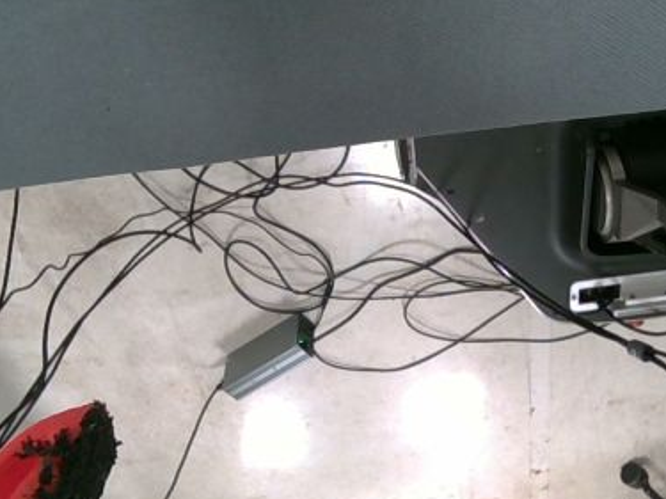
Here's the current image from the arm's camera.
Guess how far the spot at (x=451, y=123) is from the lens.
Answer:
The depth is 0.200 meters.
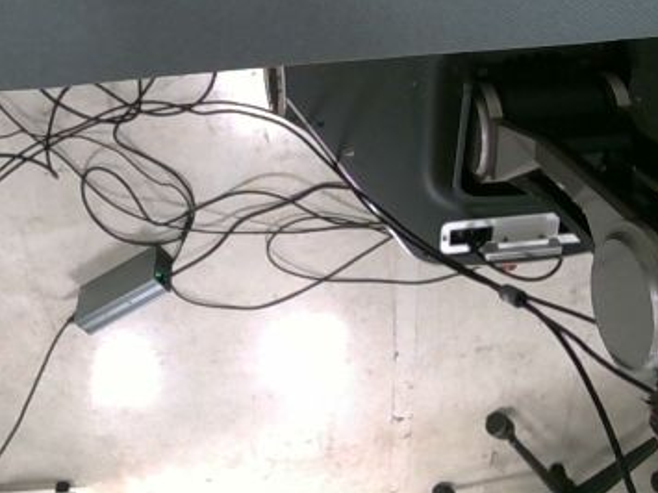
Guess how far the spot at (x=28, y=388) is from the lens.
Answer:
The depth is 1.628 meters.
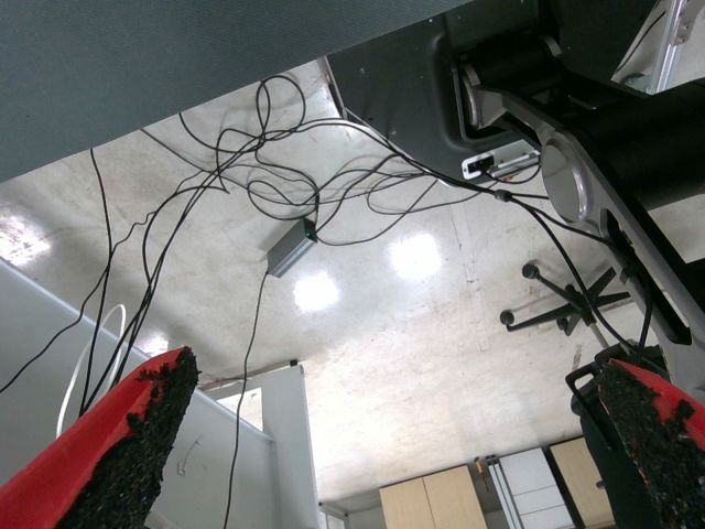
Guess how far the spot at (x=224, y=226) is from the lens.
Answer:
The depth is 1.375 meters.
